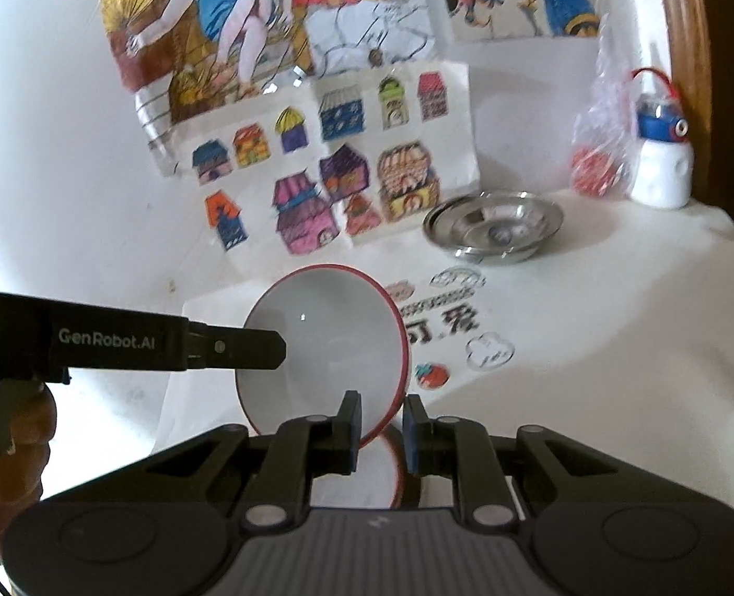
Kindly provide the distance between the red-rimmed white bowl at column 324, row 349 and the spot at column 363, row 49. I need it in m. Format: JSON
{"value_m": 0.378}
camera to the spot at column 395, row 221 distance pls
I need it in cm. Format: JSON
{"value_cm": 51.0}
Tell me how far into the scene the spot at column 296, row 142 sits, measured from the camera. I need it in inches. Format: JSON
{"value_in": 17.1}
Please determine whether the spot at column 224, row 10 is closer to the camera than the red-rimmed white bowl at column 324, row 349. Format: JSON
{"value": false}
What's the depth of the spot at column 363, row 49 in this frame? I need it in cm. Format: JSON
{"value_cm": 38.7}
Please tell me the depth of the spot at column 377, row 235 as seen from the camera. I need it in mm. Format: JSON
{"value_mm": 517}
